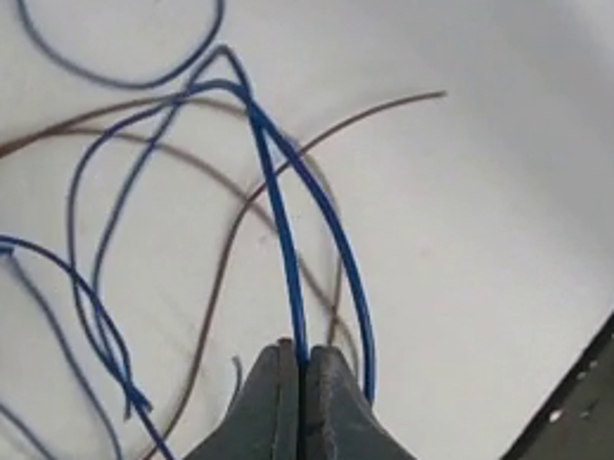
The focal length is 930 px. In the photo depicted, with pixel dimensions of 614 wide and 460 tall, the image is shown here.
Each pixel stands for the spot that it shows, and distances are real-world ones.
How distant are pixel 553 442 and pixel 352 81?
0.168 meters

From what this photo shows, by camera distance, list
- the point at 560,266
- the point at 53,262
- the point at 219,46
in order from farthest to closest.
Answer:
the point at 560,266 → the point at 219,46 → the point at 53,262

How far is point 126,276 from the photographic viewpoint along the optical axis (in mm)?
306

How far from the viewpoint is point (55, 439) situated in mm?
297

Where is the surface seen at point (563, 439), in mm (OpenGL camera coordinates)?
(105, -86, -378)

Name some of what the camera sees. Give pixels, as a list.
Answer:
- brown cable [375,110]

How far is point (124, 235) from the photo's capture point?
30.5cm

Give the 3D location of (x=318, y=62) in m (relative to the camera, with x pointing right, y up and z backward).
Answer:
(0.004, 0.059, -0.332)

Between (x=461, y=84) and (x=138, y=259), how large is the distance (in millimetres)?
141

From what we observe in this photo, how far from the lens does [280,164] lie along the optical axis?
1.072 ft

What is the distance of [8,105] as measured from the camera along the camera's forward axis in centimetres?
28.9

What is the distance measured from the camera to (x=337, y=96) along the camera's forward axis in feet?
1.100

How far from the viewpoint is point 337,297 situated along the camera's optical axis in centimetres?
33.7

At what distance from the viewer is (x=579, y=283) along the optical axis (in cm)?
38.2

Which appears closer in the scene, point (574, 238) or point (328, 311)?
point (328, 311)

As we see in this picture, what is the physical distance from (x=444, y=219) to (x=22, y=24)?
0.166 metres

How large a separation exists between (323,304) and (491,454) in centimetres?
9.7

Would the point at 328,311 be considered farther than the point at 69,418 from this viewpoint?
Yes
